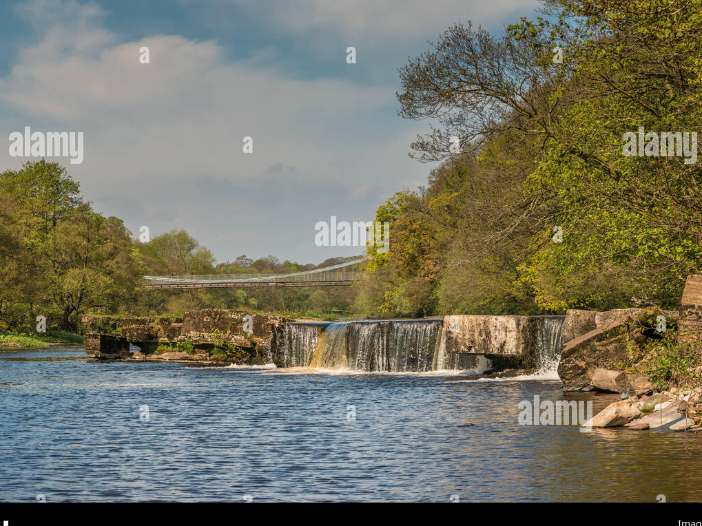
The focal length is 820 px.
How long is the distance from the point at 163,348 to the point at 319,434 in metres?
24.7

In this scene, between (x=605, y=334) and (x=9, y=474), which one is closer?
(x=9, y=474)

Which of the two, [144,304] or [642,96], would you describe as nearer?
[642,96]

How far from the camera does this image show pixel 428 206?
176 ft

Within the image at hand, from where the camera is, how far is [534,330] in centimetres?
2584

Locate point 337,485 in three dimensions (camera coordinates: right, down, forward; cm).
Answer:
(-17, 279, 1025)

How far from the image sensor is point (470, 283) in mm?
40488

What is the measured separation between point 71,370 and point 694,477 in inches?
1050

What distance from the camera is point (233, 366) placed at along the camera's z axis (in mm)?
33206

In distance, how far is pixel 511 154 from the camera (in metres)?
35.7

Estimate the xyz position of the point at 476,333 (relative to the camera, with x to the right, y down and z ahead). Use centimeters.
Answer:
(406, 229, 2644)

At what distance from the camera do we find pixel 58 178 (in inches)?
2919

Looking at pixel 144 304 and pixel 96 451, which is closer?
pixel 96 451

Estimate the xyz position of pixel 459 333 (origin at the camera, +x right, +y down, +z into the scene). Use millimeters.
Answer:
(3568, 2314, 26735)

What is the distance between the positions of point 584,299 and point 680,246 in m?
17.9

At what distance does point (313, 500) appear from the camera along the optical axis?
9449 mm

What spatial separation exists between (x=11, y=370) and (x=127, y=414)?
1600cm

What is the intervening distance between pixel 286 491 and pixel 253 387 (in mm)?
13915

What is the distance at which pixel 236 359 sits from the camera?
113ft

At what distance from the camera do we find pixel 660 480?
9.86 meters
